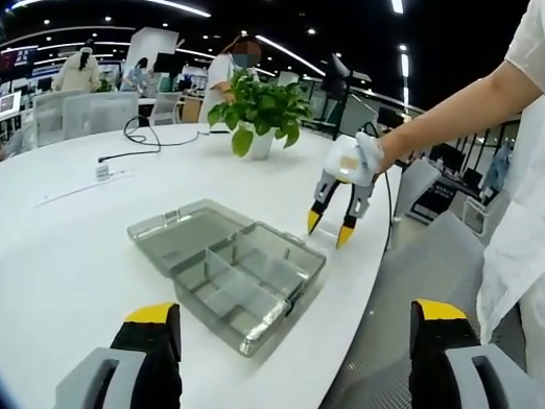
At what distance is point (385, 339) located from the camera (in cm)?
20.0

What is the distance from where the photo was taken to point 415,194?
996 mm

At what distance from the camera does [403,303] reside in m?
0.231

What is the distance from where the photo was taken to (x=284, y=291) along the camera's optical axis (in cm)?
27.3

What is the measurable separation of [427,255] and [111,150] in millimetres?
907

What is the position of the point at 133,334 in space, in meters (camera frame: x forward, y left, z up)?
(0.062, 0.056, -0.049)

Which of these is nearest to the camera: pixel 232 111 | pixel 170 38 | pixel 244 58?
pixel 232 111

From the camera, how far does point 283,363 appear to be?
0.181 m

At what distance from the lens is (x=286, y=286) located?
0.928 feet

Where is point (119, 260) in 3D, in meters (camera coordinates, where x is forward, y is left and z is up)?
(0.248, 0.217, -0.076)

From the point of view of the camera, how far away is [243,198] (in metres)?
0.491

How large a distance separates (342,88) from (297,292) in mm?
2201

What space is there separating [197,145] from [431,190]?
2794 millimetres

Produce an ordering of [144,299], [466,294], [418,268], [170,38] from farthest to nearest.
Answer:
[170,38]
[418,268]
[144,299]
[466,294]

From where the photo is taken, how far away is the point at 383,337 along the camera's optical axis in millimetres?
206

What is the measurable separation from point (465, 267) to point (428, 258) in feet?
0.262

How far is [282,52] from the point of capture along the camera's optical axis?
4.669m

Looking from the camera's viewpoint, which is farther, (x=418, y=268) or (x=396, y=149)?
(x=396, y=149)

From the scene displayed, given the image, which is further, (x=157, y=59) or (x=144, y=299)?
(x=157, y=59)

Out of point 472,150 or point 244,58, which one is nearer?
point 244,58

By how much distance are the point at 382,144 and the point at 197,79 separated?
5.478 meters

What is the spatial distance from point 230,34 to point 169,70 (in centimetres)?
219.7

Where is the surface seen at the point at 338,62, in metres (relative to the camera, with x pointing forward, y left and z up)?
(1.764, -0.615, 1.408)
